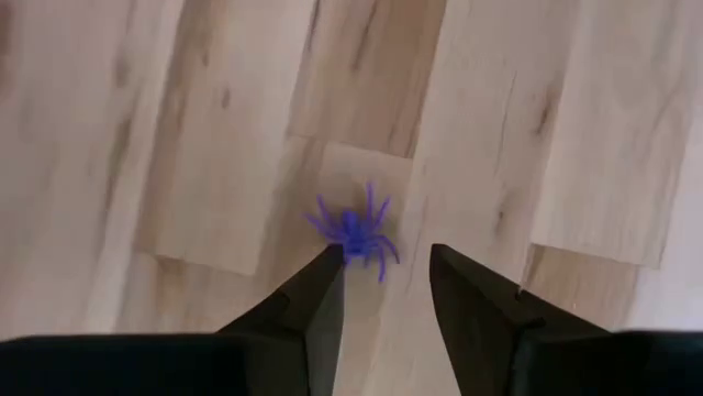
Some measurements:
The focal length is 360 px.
so is the small purple plastic spider at (359, 238) left of the tool tip or what Answer: Yes
how much further forward from the fingertips to the small purple plastic spider at (359, 238)
I need it in inches. Answer: 0.4
